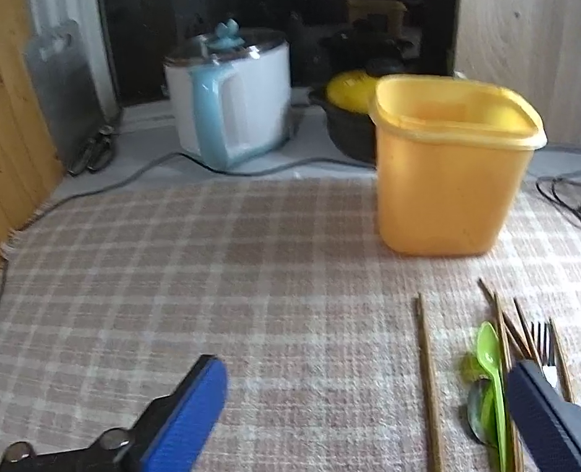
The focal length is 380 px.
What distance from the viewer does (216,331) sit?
0.307 metres

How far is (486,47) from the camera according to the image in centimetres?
45.3

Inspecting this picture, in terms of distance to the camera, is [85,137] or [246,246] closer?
[246,246]

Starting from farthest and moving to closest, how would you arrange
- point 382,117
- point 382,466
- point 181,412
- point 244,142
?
point 244,142 > point 382,117 > point 382,466 > point 181,412

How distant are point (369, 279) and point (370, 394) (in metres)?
0.112

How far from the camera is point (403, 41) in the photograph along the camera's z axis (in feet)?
1.870

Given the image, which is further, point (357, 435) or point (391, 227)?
point (391, 227)

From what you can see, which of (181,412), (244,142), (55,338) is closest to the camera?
(181,412)

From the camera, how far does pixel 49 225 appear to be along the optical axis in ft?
1.487

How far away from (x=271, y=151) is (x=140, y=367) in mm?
341

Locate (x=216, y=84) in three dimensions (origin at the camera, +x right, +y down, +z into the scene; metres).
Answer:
(-0.089, -0.171, 0.407)

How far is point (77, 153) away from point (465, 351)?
0.648m

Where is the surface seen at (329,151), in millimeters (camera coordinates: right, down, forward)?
(51, -116, 512)

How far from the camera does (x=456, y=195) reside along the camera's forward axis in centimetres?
29.1

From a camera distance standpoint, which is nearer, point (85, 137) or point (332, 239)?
point (332, 239)

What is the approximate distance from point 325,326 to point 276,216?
0.495ft

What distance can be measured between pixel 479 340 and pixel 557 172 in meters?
0.363

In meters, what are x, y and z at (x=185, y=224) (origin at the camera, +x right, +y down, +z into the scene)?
(-0.119, -0.013, 0.418)

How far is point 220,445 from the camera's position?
0.233 meters

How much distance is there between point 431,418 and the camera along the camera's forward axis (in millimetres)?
228

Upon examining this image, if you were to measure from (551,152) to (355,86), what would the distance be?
34.2 centimetres

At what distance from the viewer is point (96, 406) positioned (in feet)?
0.849

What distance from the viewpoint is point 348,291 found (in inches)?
12.83
